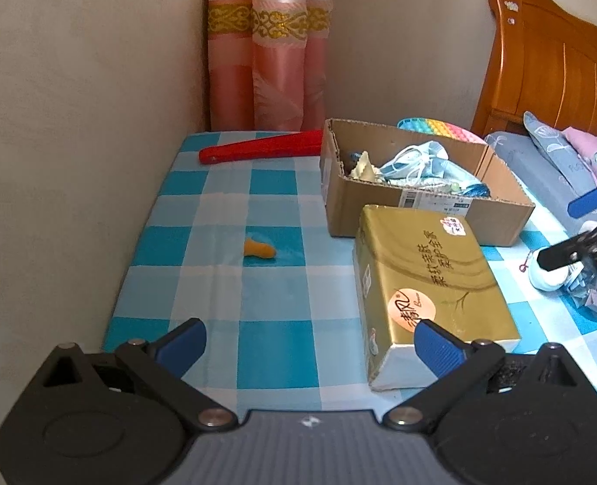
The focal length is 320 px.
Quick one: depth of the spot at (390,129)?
Approximately 14.3 inches.
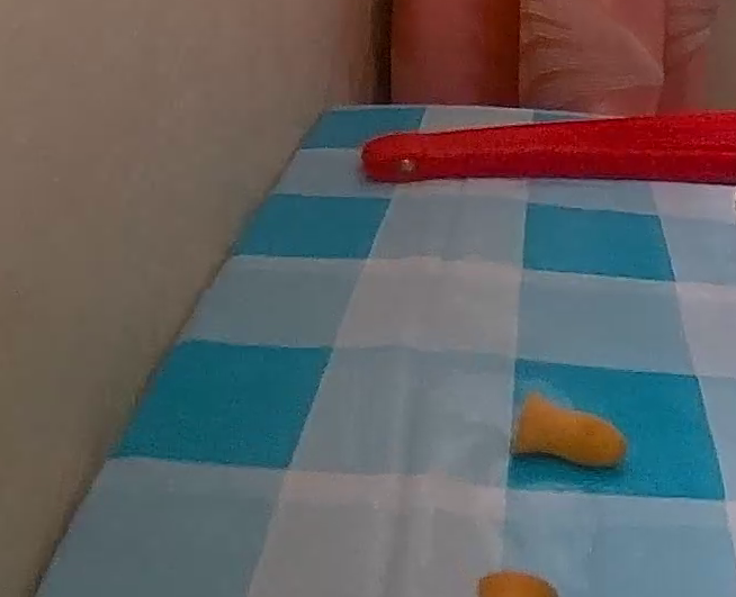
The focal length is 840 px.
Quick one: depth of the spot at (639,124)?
Approximately 14.9 inches.
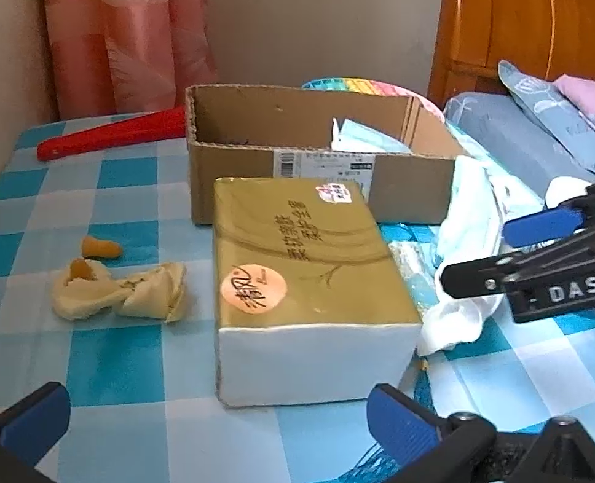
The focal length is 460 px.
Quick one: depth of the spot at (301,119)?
Approximately 17.1 inches.
